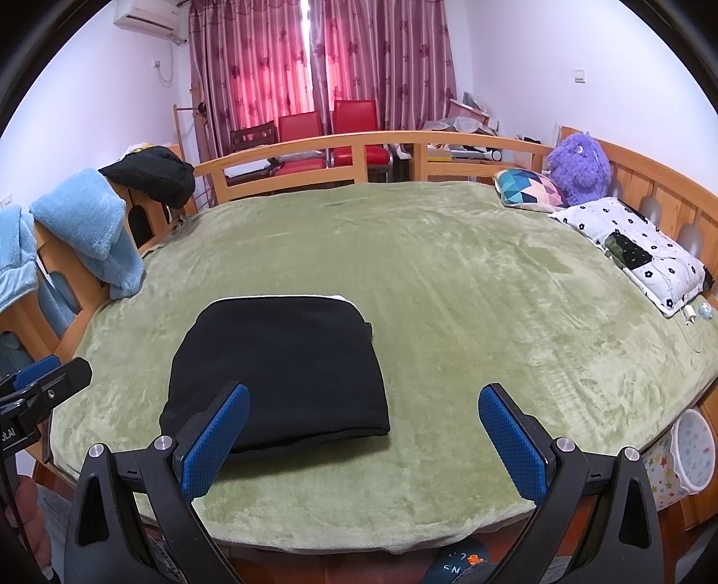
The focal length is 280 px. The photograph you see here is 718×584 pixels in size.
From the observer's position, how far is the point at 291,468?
0.29 m

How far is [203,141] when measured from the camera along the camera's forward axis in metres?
2.00

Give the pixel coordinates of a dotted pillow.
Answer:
[637, 247]

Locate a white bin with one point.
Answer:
(693,454)

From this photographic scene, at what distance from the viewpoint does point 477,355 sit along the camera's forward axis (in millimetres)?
415

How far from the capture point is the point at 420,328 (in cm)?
47.6

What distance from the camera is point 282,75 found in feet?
5.60

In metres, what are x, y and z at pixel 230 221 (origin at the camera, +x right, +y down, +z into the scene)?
(-0.538, -0.341, 0.987)

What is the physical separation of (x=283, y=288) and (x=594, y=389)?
2.121 feet

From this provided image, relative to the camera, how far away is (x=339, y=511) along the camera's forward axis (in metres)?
0.25

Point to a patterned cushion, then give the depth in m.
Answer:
[530, 189], 0.929 m

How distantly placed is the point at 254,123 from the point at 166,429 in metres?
2.55

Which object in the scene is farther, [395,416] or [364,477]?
[395,416]

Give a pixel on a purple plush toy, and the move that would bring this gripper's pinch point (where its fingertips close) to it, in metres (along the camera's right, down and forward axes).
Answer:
(579, 166), offset (0.960, -0.658, 0.710)

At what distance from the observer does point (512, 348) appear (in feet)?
1.36

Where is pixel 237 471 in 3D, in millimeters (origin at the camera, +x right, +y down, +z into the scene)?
(-164, 213, 284)

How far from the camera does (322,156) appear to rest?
5.952 feet

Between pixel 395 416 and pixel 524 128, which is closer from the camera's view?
pixel 395 416

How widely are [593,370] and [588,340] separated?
0.08 metres

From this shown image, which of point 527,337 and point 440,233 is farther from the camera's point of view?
point 440,233

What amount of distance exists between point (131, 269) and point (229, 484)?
0.77 m
